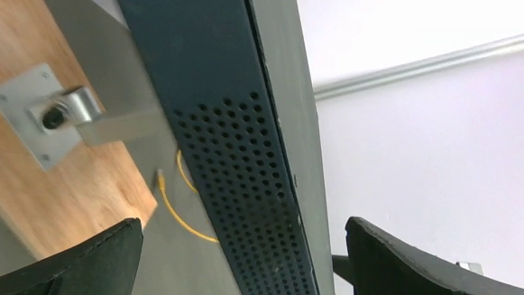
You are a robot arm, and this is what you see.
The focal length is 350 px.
1. Operator check: the brown board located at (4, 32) left or right of TCP?
left
2. How much does the wrist need to advance for the fingertips to be even with the brown board? In cm, please. Roughly is fine.
29
